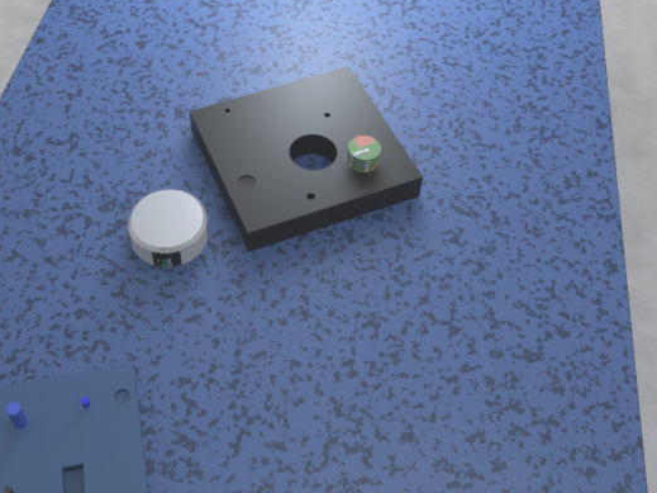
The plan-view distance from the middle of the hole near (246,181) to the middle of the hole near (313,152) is 8.7 cm.
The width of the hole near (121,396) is 1.5 cm.
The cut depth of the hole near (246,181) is 0.3 cm.
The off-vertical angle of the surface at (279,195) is 90°.
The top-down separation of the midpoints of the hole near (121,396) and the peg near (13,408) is 9.5 cm.
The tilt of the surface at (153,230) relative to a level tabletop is 0°.
